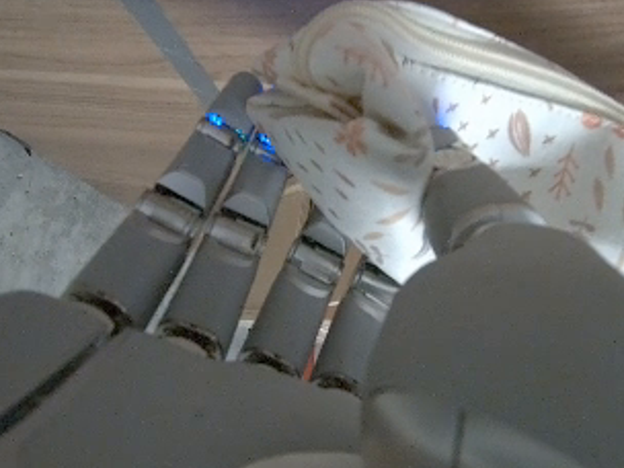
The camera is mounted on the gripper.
The distance between the lens and pixel (29, 113) is 359 millimeters.
Between pixel (577, 35) and pixel (85, 99), the one more in the foreground is pixel (577, 35).
The distance from the camera to pixel (549, 7) is 171 millimeters.
Pixel (549, 7) and pixel (126, 5) are 184 millimeters apart.
In this photo, of pixel (126, 5) and pixel (79, 185), the one closer to the camera is pixel (126, 5).
The distance between the lens and pixel (83, 136) is 381 millimeters.
